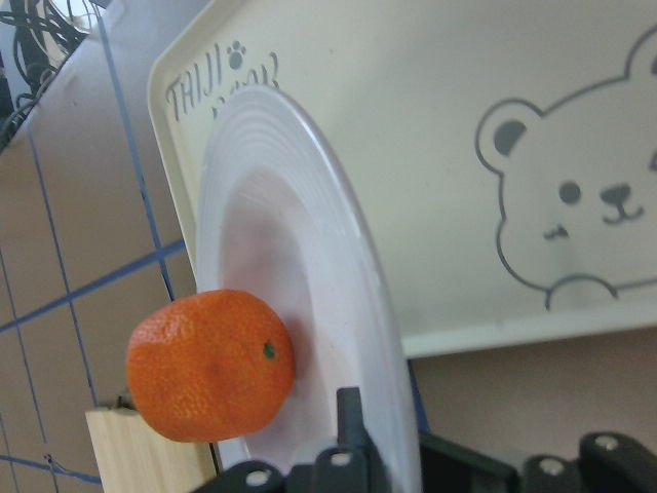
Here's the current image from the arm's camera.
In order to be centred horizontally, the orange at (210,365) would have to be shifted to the right.
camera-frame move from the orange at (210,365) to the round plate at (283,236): 0.028 m to the right, 0.058 m up and 0.040 m forward
